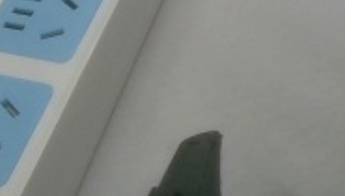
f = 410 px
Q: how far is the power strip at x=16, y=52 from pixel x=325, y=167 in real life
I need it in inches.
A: 4.2 in
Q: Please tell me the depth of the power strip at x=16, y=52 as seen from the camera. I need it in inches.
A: 5.6 in
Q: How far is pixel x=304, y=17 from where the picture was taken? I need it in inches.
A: 6.5 in
